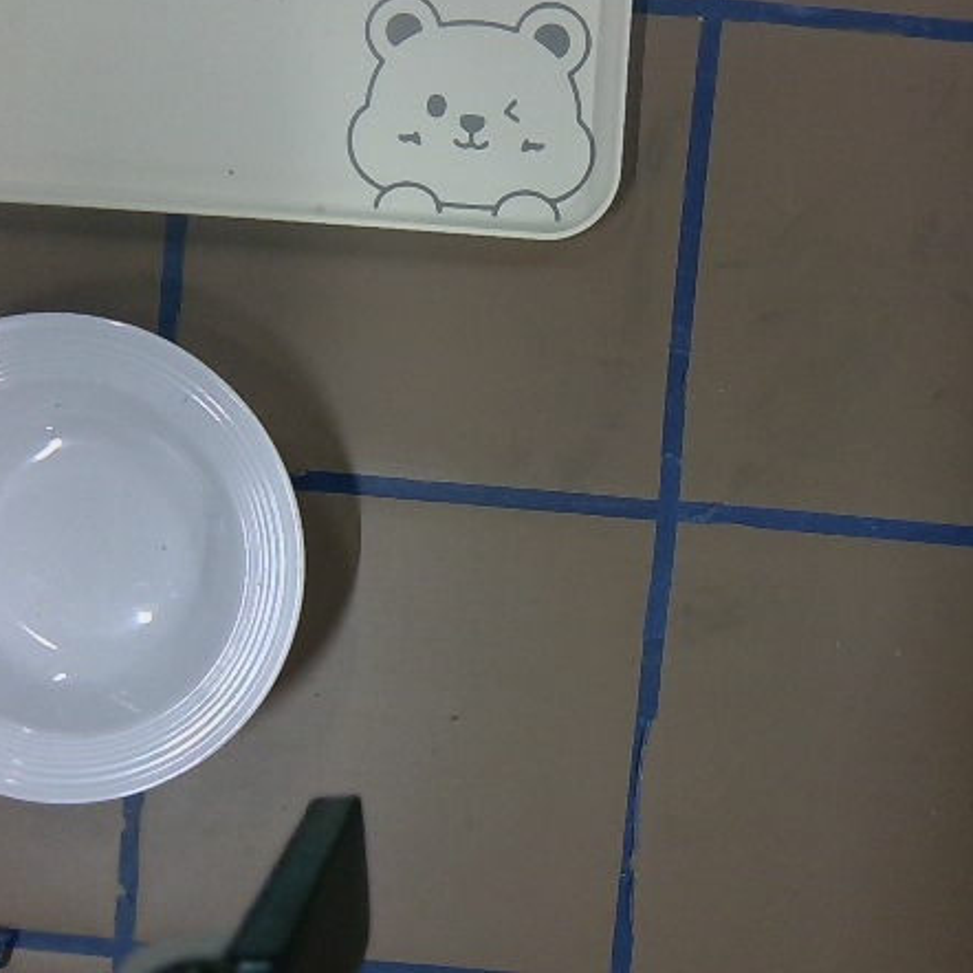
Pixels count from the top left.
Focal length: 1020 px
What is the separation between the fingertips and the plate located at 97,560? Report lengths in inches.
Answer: 16 inches.
